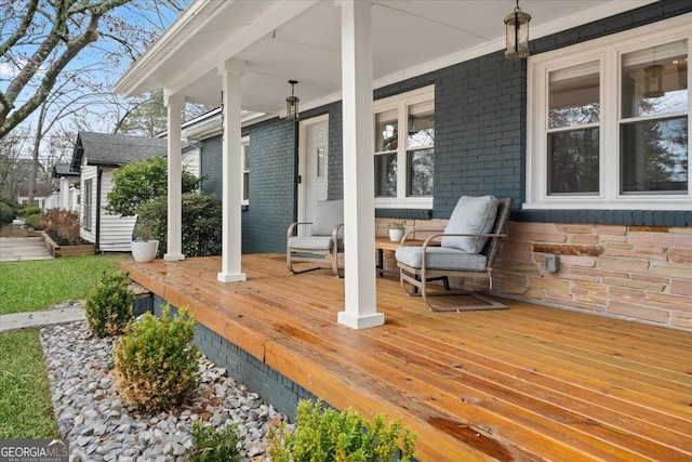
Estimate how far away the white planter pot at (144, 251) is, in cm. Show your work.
Edge pixels: (131, 250), (158, 250)
Physical size ≈ 37.4 cm
Apparent size = 158 − 131 = 27 px
Focal length ≈ 460 px
Depth = focal length × physical size ÷ apparent size = 460 × 37.4 ÷ 27 = 637.2 cm
